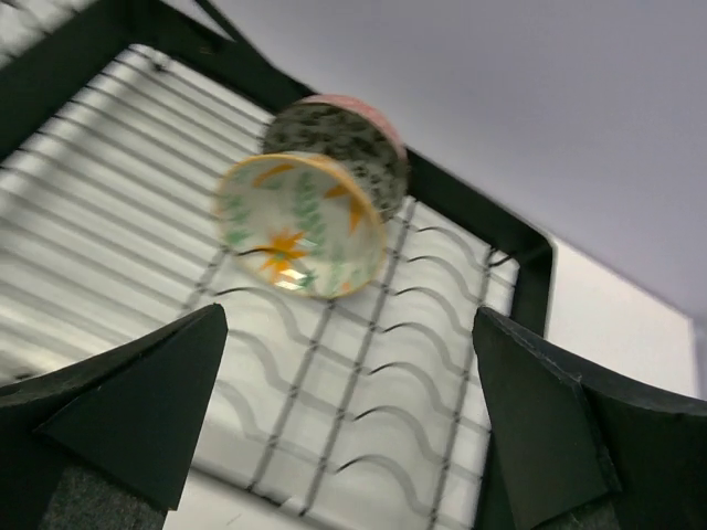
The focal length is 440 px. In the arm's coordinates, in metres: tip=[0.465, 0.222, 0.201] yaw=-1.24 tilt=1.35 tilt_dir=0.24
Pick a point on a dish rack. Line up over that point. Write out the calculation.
Dish rack: pixel (347, 416)
Where the gripper would land: (259, 396)
Offset right in the image ~ 0.065 m
Offset up in the image ~ -0.011 m
Image right, in the arm's axes = (cos(yaw), sin(yaw)) = (cos(-1.24), sin(-1.24)) = (0.325, -0.946)
Image up, in the arm's axes = (-sin(yaw), cos(yaw)) = (0.946, 0.325)
Move = offset right * image right + offset up * image up = 0.065 * (0.325, -0.946) + (-0.011) * (0.946, 0.325) = (0.011, -0.065) m
Goal = tip + move = (0.465, 0.222) + (0.011, -0.065) = (0.476, 0.157) m
Length of the move = sqrt(0.011**2 + (-0.065)**2) = 0.066 m
Lined up to begin with (within 0.02 m)? 0.066 >= 0.02, so no
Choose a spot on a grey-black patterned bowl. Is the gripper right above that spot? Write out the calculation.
Grey-black patterned bowl: pixel (339, 127)
Where the gripper would land: (259, 396)
Offset right in the image ~ 0.034 m
Offset up in the image ~ 0.208 m
Image right, in the arm's axes = (cos(yaw), sin(yaw)) = (cos(-1.24), sin(-1.24)) = (0.325, -0.946)
Image up, in the arm's axes = (-sin(yaw), cos(yaw)) = (0.946, 0.325)
Move = offset right * image right + offset up * image up = 0.034 * (0.325, -0.946) + 0.208 * (0.946, 0.325) = (0.208, 0.035) m
Goal = tip + move = (0.465, 0.222) + (0.208, 0.035) = (0.673, 0.257) m
Length of the move = sqrt(0.208**2 + 0.035**2) = 0.211 m
Lined up (within 0.02 m)? 0.211 >= 0.02, so no
